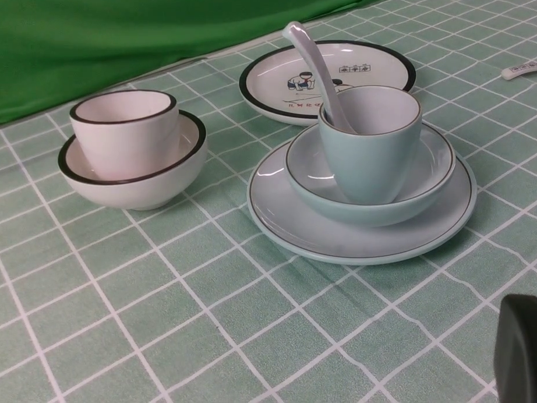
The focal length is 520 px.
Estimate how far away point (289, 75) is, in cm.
60.9
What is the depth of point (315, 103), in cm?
55.7
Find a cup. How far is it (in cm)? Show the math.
Location: (369, 154)
Endpoints: (322, 145), (417, 145)
Span in the image = 417 - 322 = 95 px
Real span: about 6.7 cm
Distance = focal length * real span / span in the image = 520 * 6.7 / 95 = 36.7 cm
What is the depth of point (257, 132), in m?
0.530
